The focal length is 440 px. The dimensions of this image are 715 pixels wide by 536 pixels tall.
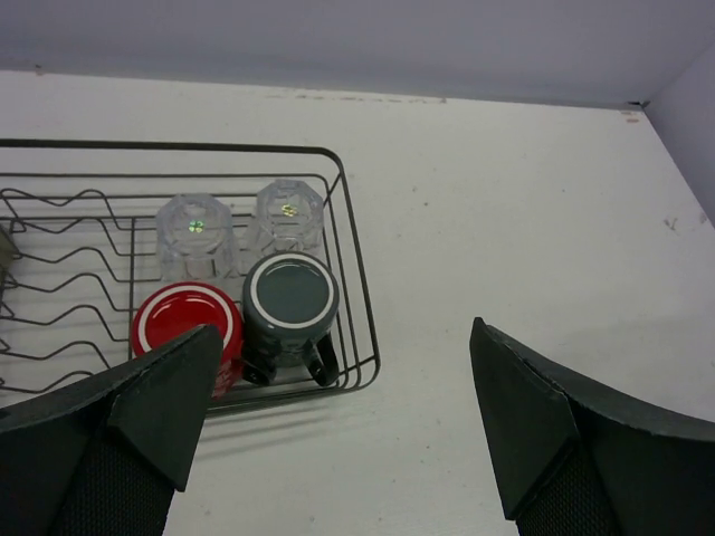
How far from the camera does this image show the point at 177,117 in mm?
557

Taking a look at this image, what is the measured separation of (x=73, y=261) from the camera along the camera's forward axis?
1.458ft

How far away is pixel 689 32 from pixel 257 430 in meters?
0.93

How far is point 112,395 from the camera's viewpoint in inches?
3.31

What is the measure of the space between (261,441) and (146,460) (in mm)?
344

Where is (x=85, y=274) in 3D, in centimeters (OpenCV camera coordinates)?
(-28.5, 0.3, 44.0)

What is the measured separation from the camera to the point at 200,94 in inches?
22.98

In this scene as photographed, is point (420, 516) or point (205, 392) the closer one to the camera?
point (205, 392)

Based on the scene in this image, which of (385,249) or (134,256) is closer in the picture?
(134,256)

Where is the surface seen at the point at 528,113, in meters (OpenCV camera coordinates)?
(0.284, -0.273, 0.747)

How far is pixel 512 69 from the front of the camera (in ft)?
2.41

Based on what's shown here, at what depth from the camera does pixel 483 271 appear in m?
0.57

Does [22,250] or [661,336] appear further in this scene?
[661,336]

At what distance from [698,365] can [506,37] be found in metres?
0.56

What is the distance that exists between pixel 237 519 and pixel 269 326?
182mm

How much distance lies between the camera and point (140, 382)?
0.10m

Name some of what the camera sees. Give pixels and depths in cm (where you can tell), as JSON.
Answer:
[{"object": "dark grey-green mug", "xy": [291, 293], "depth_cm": 36.9}, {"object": "dish rack", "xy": [223, 146], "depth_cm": 41.8}, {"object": "red mug", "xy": [186, 318]}]

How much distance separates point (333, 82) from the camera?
0.66 metres
